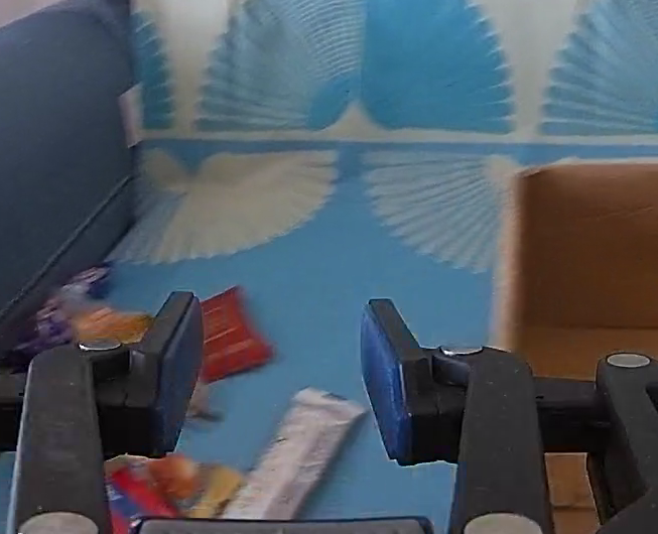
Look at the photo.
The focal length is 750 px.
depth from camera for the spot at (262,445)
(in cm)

40.4 centimetres

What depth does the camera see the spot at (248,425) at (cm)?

42.0 centimetres

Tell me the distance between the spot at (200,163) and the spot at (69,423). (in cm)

60.3 centimetres

